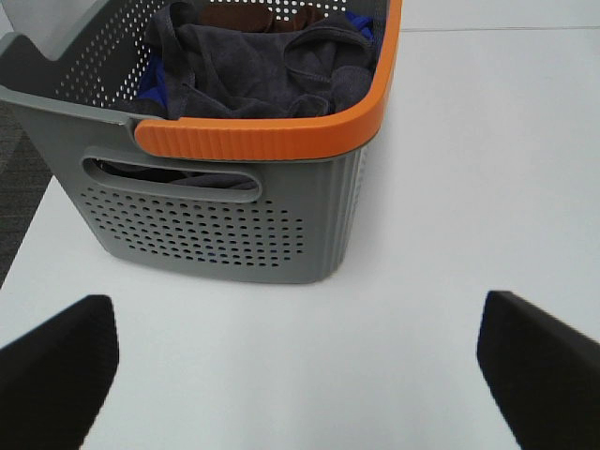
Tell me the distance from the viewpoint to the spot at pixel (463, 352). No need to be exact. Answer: 37 centimetres
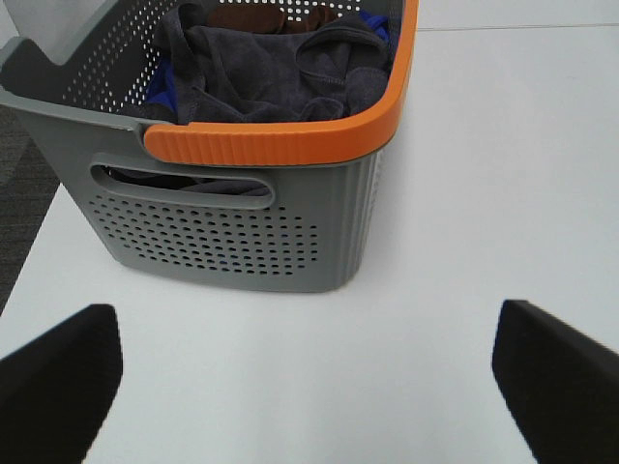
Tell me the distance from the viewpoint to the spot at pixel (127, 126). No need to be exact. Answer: 26 centimetres
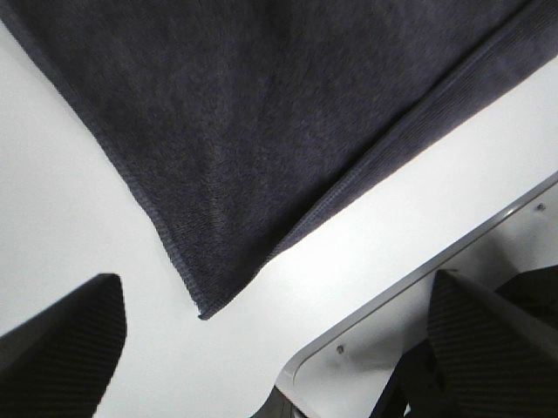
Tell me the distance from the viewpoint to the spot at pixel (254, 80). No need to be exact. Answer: 21 centimetres
